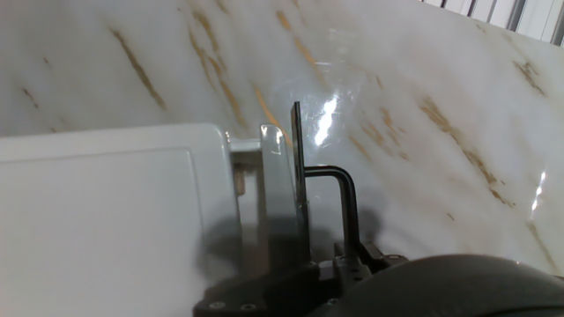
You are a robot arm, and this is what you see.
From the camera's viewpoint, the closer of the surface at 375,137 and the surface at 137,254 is the surface at 137,254.
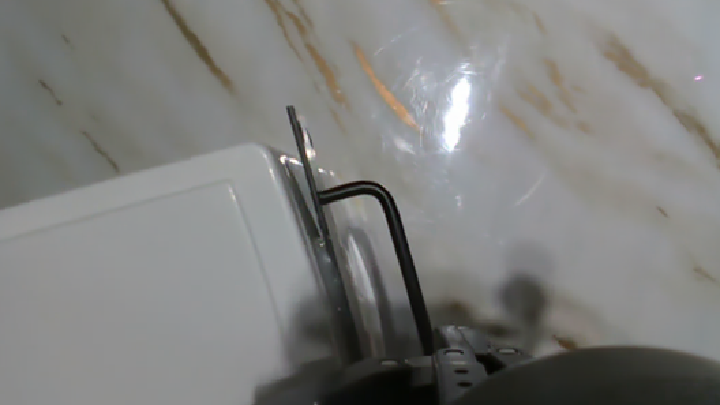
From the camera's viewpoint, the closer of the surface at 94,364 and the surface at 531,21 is the surface at 94,364.
